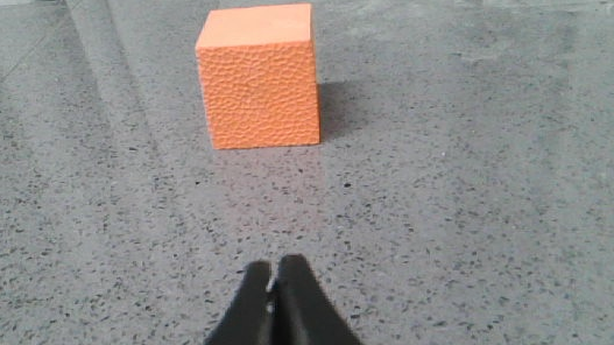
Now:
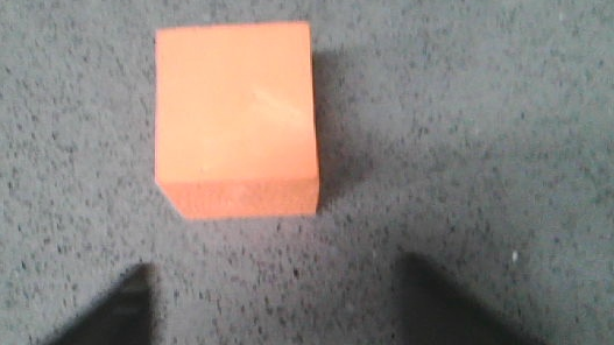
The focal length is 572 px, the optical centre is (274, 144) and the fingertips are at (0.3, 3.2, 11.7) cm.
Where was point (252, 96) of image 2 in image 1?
[269, 23]
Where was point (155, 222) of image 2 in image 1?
[188, 152]
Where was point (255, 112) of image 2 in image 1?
[270, 25]
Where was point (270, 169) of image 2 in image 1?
[277, 39]
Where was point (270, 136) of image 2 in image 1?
[279, 30]
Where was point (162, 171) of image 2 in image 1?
[201, 44]
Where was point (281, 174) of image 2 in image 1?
[285, 40]
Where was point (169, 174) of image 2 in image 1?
[206, 45]
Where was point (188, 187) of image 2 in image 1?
[216, 54]
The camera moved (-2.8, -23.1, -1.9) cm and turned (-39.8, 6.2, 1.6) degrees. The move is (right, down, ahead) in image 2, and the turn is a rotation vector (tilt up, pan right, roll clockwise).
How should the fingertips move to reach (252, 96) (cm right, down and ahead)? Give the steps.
Same point in image 1: (269, 23)
Lens distortion: small
Without the rotation = (269, 23) rotated by (39.8, -6.2, -1.6) degrees = (169, -585)
Disparity in y = -585 - 96 = -681 px
Pixels from centre = -585 - 144 = -729 px
Depth = (focal length * move down - pixels from centre * move ahead) / disparity = (572 * (-23.1) - (-729) * (-1.9)) / (-681) = (-13213.2 - 1385.1) / (-681) = -14598.3 / (-681) = 21.4 cm
Right of the camera = (x - centre x) * depth / focal length = (252 - 274) * 21.4 / 572 = -0.8 cm
Down from the camera = (y - centre y) * depth / focal length = (96 - 144) * 21.4 / 572 = -1.8 cm
From the fingertips = (right, down, depth) - fingertips = (-0.8, -1.8, 21.4) - (0.3, 3.2, 11.7) = (-1.1, -5.0, 9.7) cm
Between the fingers? no
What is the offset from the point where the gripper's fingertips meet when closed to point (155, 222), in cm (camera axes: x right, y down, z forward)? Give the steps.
Same point in image 1: (188, 152)
Lens distortion: small
Without the rotation = (188, 152) rotated by (39.8, -6.2, -1.6) degrees = (79, -322)
Disparity in y = -322 - 222 = -544 px
Pixels from centre = -322 - 144 = -466 px
Depth = (focal length * move down - pixels from centre * move ahead) / disparity = (572 * (-23.1) - (-466) * (-1.9)) / (-544) = (-13213.2 - 885.4) / (-544) = -14098.6 / (-544) = 25.9 cm
Right of the camera = (x - centre x) * depth / focal length = (155 - 274) * 25.9 / 572 = -5.4 cm
Down from the camera = (y - centre y) * depth / focal length = (222 - 144) * 25.9 / 572 = 3.5 cm
From the fingertips = (right, down, depth) - fingertips = (-5.4, 3.5, 25.9) - (0.3, 3.2, 11.7) = (-5.7, 0.3, 14.2) cm
Between the fingers? no
